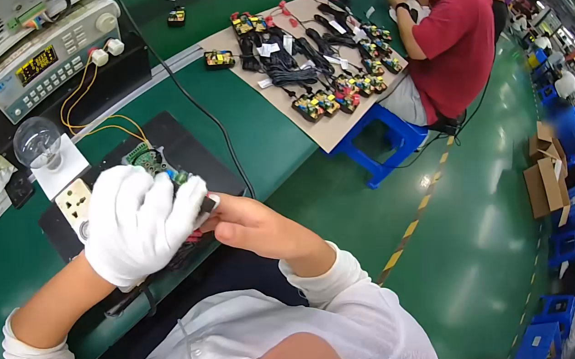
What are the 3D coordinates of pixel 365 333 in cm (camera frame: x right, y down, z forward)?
(7.9, 14.1, 22.8)

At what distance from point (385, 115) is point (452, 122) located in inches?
12.40

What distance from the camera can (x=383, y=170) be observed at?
1422 millimetres

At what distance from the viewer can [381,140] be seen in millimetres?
1957

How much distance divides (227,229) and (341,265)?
8.32 inches

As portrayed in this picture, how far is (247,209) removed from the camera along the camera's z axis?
26.2 cm

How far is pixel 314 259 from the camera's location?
1.068ft

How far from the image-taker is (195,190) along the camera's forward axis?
0.20 m

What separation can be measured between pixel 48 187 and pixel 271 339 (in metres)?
0.39

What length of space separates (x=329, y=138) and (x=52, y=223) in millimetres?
501

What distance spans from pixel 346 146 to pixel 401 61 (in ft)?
2.16

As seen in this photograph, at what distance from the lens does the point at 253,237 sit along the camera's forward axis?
9.49 inches

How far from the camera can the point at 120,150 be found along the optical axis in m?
0.38

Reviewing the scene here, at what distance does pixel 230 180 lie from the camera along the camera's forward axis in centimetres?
41.5

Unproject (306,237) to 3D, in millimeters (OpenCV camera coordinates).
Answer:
(22, 63, 304)

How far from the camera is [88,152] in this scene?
37.3 cm

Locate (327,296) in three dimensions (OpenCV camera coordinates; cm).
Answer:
(6.4, 17.0, 38.7)

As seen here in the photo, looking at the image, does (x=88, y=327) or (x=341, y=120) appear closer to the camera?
(x=88, y=327)

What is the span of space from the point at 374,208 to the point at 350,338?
126.9cm
